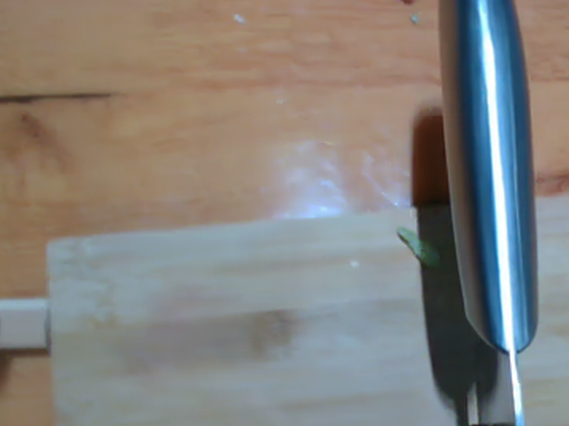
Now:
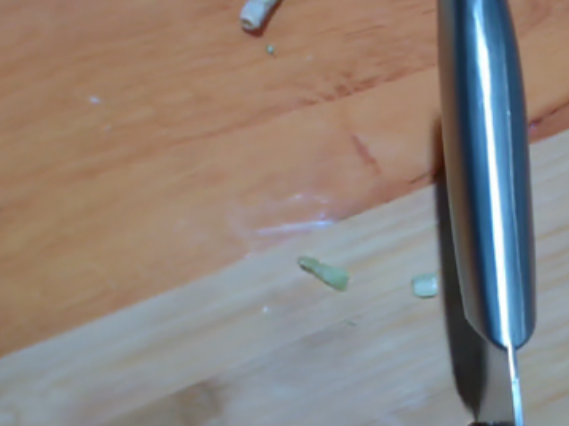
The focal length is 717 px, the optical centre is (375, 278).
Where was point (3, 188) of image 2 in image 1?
[135, 75]
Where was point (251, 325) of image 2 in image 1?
[334, 274]
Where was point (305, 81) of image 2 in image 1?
[443, 59]
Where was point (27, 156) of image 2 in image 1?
[165, 52]
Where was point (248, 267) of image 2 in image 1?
[346, 221]
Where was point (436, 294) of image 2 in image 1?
hidden
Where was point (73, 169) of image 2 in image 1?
[205, 77]
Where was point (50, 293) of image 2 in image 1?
[153, 187]
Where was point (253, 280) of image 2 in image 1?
[347, 234]
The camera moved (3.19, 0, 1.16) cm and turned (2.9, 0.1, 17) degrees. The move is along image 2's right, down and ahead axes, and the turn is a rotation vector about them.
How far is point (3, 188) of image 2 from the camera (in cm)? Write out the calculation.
Match in image 1: (135, 75)
Lens distortion: small
Without the rotation = (135, 75) rotated by (-2.9, -0.1, -17) degrees = (93, 191)
Shift in x = 93 - 3 = 90 px
Pixels from centre = 93 - 375 = -282 px
Depth = (focal length × move right - pixels from centre × move ahead) / shift = (717 × 3.19 - (-282) × 1.16) / 90 = (2287.23 - (-327.12)) / 90 = 2614.35 / 90 = 29.0 cm
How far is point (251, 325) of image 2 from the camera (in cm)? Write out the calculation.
Match in image 1: (334, 274)
Lens distortion: small
Without the rotation = (334, 274) rotated by (-2.9, -0.1, -17) degrees = (339, 322)
Shift in x = 339 - 251 = 88 px
Pixels from centre = 339 - 375 = -36 px
Depth = (focal length × move right - pixels from centre × move ahead) / shift = (717 × 3.19 - (-36) × 1.16) / 88 = (2287.23 - (-41.76)) / 88 = 2328.99 / 88 = 26.5 cm
